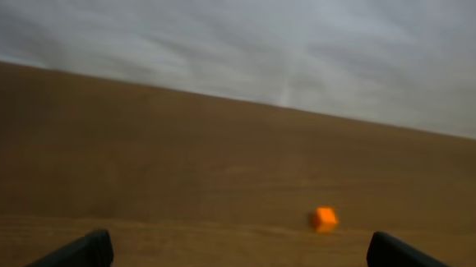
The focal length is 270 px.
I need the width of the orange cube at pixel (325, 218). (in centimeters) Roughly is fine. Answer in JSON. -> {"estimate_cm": 3}
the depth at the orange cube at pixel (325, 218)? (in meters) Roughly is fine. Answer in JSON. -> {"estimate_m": 0.40}
